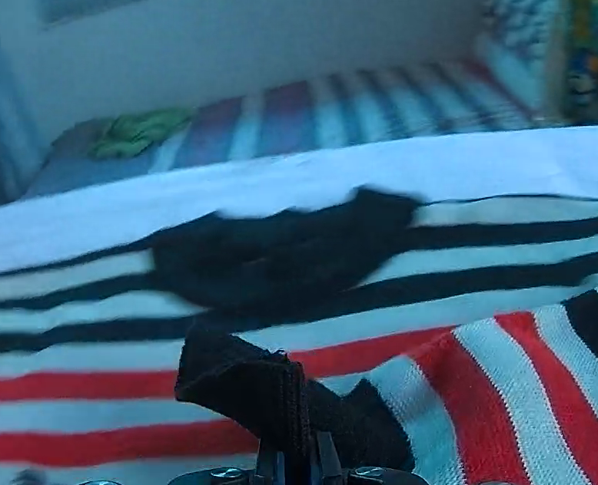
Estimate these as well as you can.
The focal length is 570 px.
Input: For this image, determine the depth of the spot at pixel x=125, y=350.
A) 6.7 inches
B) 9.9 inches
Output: B
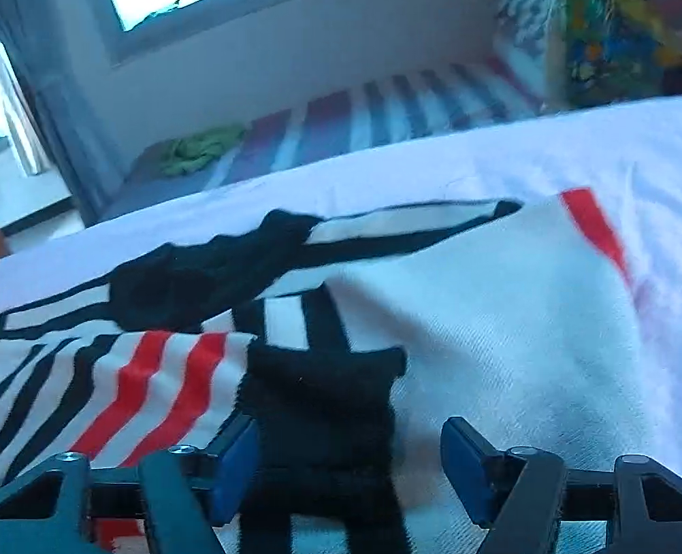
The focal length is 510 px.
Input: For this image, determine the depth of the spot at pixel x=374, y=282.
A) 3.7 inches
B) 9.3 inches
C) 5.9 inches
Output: B
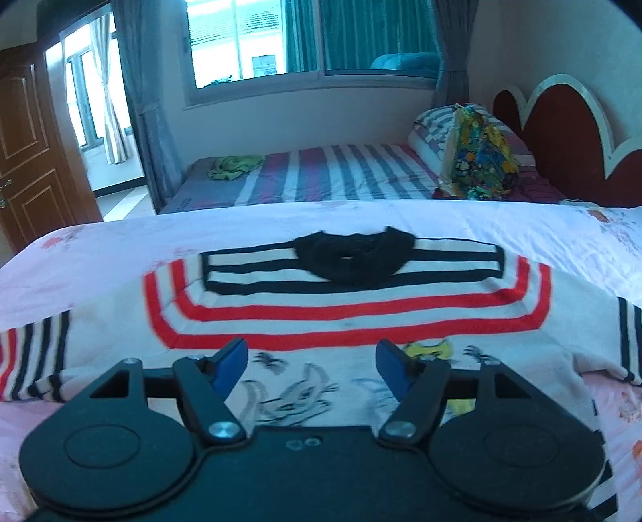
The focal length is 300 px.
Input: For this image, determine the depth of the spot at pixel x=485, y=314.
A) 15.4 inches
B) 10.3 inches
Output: B
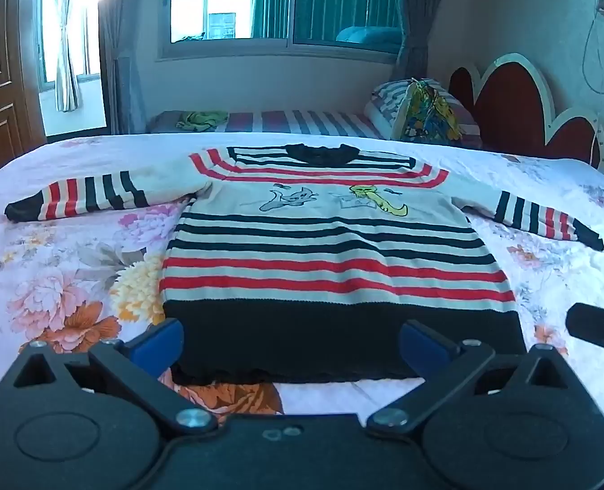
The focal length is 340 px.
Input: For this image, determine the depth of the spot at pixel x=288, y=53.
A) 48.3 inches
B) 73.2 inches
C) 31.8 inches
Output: B
